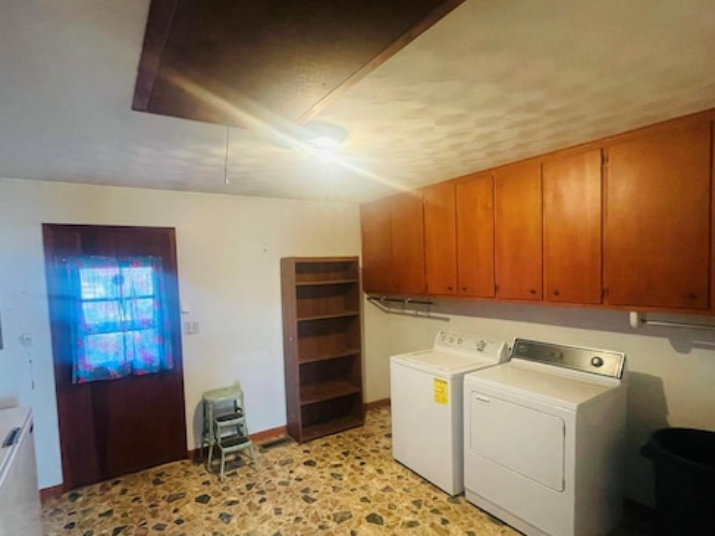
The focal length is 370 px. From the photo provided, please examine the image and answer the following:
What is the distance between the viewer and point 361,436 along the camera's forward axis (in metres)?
3.61

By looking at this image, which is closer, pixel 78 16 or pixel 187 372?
pixel 78 16

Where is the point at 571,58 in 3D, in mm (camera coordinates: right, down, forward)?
(744, -728, 1428)

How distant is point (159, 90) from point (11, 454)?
5.92 ft

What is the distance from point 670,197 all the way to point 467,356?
168cm

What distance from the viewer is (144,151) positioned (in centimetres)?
213

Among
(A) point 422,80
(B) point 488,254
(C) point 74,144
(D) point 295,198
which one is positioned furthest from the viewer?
(D) point 295,198

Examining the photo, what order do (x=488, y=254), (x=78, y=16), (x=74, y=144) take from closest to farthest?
(x=78, y=16) → (x=74, y=144) → (x=488, y=254)

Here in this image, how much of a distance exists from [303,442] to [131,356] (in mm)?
1740

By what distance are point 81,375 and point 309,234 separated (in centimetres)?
236

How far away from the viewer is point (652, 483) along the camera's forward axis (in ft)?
8.08

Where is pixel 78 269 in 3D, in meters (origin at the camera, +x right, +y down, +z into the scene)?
(-2.14, 0.02, 2.70)

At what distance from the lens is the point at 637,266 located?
224 cm

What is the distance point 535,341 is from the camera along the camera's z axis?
296 centimetres

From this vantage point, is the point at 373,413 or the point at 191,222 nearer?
the point at 191,222

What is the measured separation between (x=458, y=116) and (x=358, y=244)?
2.52 m

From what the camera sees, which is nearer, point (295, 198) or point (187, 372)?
point (187, 372)

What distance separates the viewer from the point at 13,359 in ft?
8.12

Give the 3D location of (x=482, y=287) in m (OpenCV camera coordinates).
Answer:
(0.97, 0.17, 3.02)

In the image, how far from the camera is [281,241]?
3.73 metres

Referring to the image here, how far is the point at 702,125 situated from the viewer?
80.0 inches

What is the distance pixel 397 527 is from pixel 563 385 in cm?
139

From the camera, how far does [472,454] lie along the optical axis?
2544 mm
